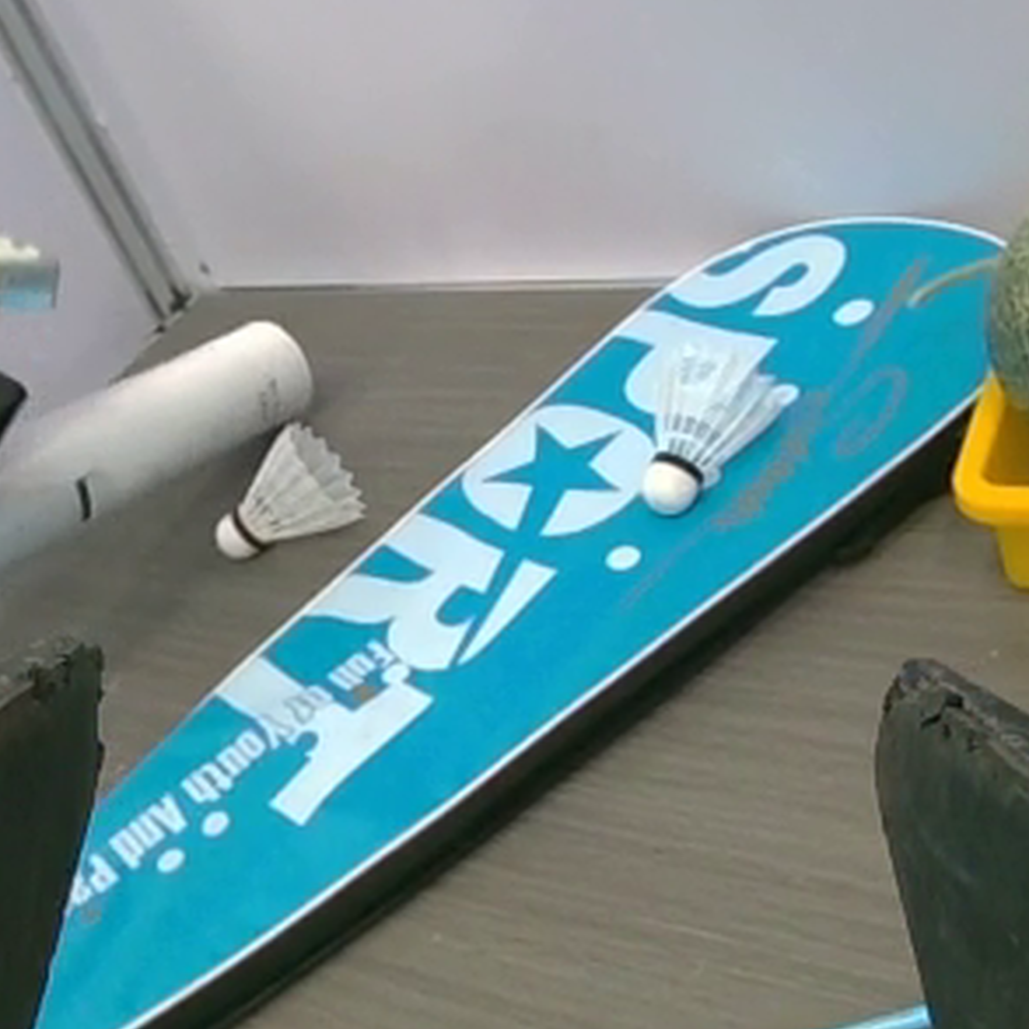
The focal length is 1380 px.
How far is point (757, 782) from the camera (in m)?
0.536
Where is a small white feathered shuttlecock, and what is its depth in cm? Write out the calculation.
Location: (302, 491)
Edge pixels: (217, 525), (342, 463)
Size in pixels = sqrt((342 - 217)^2 + (525 - 463)^2) = 140 px
Real size: about 7.8 cm
Depth = focal length * real size / size in pixels = 1380 * 7.8 / 140 = 76.9 cm
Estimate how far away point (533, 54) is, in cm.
82.1
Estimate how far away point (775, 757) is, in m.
0.543
